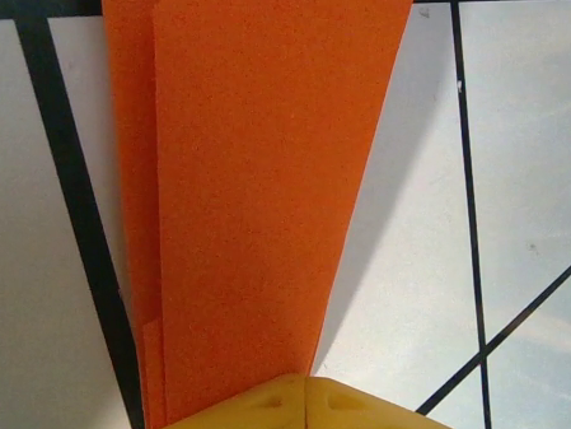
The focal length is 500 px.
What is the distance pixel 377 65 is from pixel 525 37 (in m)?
0.079

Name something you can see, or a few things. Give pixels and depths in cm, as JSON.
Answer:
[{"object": "plane", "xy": [268, 166], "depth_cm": 8.3}]

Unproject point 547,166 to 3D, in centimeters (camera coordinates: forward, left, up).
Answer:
(16.9, -8.9, 1.6)

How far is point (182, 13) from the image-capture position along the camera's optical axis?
0.070 metres

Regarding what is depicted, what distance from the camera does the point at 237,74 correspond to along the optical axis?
7.7 centimetres

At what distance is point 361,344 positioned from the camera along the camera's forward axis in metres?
0.110

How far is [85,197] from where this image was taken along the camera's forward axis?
68 mm

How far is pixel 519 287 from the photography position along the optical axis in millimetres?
161

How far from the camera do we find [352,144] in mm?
96

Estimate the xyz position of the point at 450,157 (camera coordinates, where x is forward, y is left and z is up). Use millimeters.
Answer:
(128, -42, 15)

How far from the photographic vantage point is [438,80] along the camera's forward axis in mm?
121

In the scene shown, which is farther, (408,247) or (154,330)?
(408,247)

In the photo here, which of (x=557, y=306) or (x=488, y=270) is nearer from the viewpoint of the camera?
(x=488, y=270)

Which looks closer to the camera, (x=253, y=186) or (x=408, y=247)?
(x=253, y=186)

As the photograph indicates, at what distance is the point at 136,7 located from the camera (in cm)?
6.8

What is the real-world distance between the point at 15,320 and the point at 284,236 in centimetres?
4.2

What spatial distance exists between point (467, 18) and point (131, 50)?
9.4cm

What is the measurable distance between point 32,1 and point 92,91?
0.040 feet
